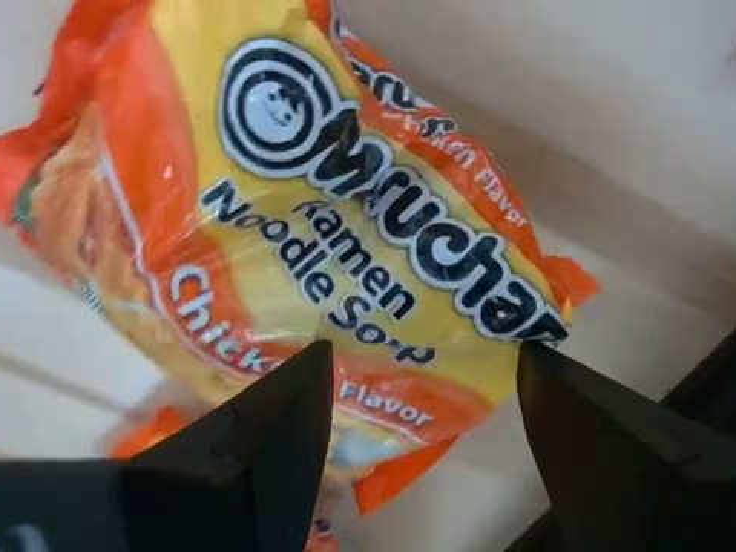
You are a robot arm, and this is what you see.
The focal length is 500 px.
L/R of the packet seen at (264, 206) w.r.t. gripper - Left
